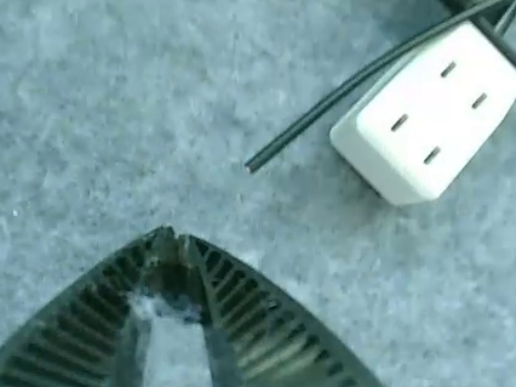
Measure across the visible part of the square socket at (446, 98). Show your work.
Real size ≈ 5.3 cm
Edge pixels: (366, 179), (497, 48)
Size in the image = √((497 − 366)² + (179 − 48)²) = 185 px
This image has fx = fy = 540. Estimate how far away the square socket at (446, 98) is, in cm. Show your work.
Depth = focal length × real size ÷ size in the image = 540 × 5.3 ÷ 185 = 15.5 cm
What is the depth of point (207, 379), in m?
0.148
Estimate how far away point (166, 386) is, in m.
0.146
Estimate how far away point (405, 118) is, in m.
0.144
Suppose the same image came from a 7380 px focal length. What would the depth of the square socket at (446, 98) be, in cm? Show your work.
Depth = focal length × real size ÷ size in the image = 7380 × 5.3 ÷ 185 = 211.4 cm
